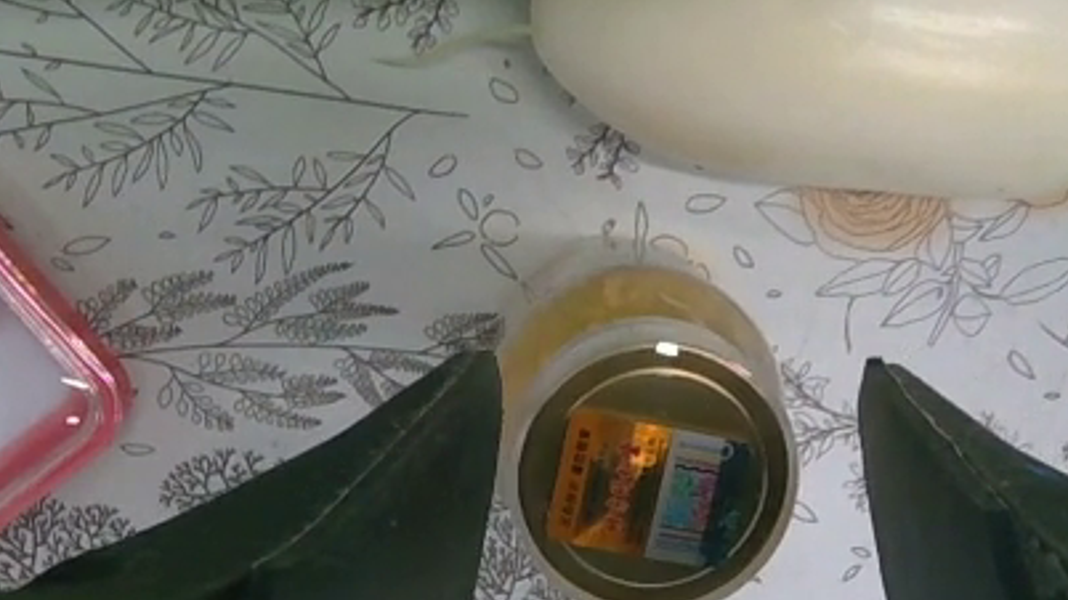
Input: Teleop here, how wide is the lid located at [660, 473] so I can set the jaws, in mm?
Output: 37 mm
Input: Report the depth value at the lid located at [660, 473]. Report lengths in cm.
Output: 13.7 cm
